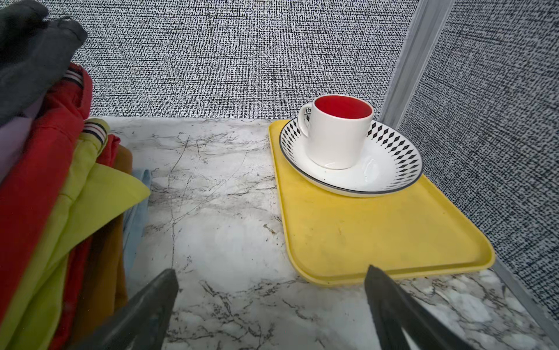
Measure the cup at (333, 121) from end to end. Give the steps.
True size ≈ 10.7 cm
Opposite edges: (321, 166), (341, 95)
Size in the image = √((341 − 321)² + (166 − 95)²) = 74 px
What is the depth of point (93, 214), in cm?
15.2
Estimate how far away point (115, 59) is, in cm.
39.2
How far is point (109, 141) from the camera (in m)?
0.23
